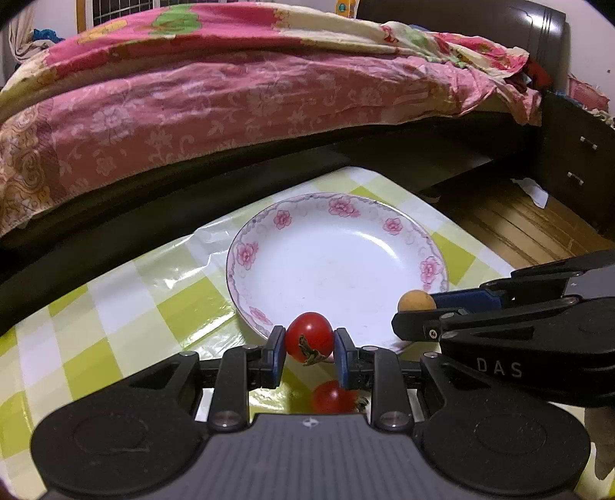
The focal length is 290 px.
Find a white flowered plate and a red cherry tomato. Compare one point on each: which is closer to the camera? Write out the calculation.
White flowered plate: at (292, 262), depth ≈ 25.4 cm
Red cherry tomato: at (308, 337), depth ≈ 13.7 cm
Compare the depths: 13.7 < 25.4
Closer: red cherry tomato
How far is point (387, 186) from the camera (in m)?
0.351
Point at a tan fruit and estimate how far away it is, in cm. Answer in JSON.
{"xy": [416, 300], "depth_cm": 15.9}
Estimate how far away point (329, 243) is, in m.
0.271
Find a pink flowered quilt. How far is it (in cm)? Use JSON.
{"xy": [231, 100], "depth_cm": 24.4}
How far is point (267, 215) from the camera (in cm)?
26.3
